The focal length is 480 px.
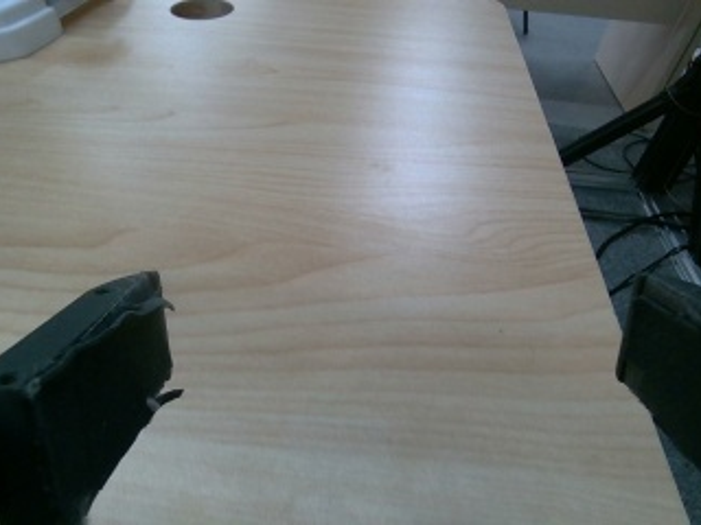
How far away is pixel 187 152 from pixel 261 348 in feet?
0.419

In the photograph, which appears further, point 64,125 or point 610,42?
point 610,42

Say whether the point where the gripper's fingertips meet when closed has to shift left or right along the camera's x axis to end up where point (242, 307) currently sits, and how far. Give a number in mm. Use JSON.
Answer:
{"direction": "left", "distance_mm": 49}

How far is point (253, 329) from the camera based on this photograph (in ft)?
0.548

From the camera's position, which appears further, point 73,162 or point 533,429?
point 73,162

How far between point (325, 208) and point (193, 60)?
175mm

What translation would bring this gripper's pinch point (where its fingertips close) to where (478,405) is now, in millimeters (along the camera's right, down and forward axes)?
(31, 39, 38)

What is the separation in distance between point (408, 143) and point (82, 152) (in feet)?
0.545

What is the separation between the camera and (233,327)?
0.548ft

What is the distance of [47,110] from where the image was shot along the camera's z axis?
0.263 m

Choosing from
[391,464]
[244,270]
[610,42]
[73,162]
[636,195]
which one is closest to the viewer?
[391,464]

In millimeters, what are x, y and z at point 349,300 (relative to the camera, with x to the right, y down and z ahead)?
(0, 14, 177)

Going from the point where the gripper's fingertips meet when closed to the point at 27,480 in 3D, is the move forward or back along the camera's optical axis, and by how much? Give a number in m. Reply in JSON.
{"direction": "back", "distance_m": 0.053}

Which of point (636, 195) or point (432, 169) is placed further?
point (636, 195)

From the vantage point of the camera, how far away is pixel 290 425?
5.63 inches

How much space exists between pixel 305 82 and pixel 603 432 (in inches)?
9.84

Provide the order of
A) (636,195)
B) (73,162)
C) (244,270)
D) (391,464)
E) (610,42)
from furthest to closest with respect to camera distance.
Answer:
(610,42)
(636,195)
(73,162)
(244,270)
(391,464)

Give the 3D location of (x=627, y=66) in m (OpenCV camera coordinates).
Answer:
(0.924, -0.654, 1.569)

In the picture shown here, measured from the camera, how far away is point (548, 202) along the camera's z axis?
0.223 metres

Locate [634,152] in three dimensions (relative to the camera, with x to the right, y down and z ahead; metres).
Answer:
(0.841, -0.328, 1.397)

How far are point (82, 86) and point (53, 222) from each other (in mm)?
126

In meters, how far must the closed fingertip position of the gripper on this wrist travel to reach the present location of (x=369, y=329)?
0.059

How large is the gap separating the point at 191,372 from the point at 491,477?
0.097 meters

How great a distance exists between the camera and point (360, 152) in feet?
0.807

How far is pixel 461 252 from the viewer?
0.648ft

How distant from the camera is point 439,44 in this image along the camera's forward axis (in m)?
0.347

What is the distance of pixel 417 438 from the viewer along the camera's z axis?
142 millimetres
